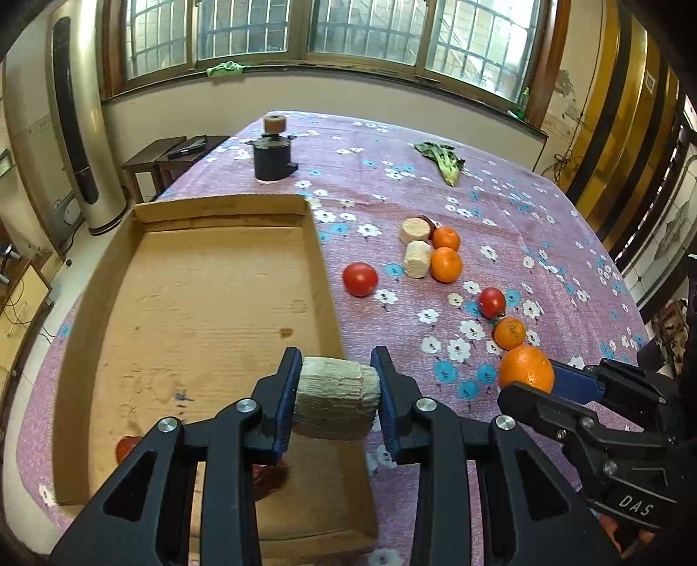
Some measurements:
- For pixel x=314, y=250 and pixel x=507, y=186, whose distance to the camera is larger?
- pixel x=507, y=186
- What is the depth value of pixel x=220, y=311? In centimetres, please.
- 20.7 cm
- Camera-wise, pixel x=302, y=181 or pixel x=407, y=480, which is closer?
- pixel x=407, y=480
- how far is it pixel x=480, y=143 to pixel x=314, y=250
In centimetres, please.
- 137.4 cm
- Say how much deeper pixel x=480, y=143 sits than pixel x=470, y=200. In centimetres, please.
- 72.3 cm
- Pixel x=470, y=200 to pixel x=220, y=311, how far? In centimetres, please.
- 40.7 cm
